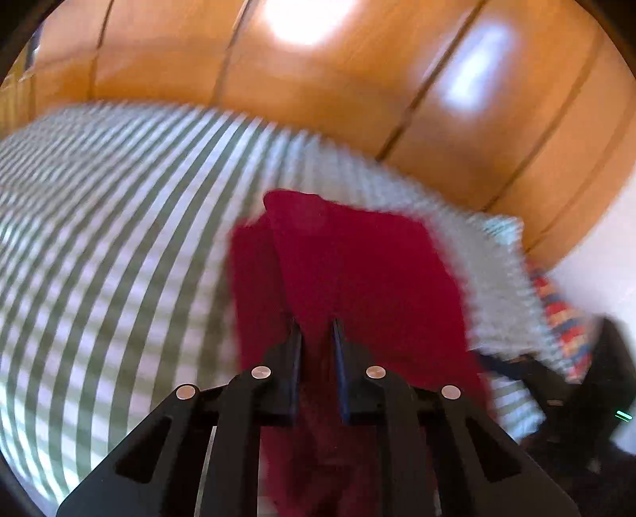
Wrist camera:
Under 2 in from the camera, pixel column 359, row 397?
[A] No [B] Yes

A

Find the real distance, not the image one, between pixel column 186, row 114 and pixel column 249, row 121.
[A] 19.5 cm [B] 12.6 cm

B

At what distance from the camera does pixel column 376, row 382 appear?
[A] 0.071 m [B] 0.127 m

A

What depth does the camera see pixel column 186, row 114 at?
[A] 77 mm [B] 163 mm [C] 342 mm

C

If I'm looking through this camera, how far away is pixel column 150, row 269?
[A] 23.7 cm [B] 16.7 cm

B

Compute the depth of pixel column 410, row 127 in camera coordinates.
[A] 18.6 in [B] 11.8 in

A

